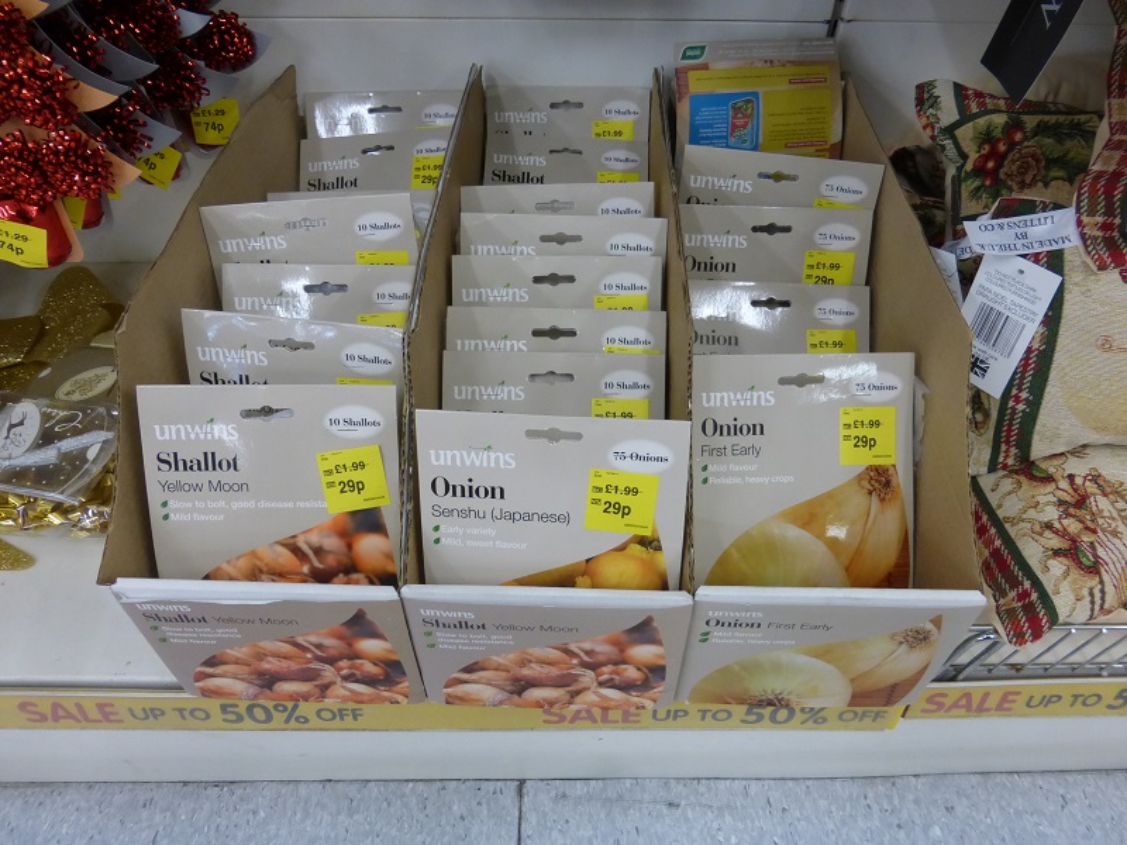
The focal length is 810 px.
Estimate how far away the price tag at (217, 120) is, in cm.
67.4
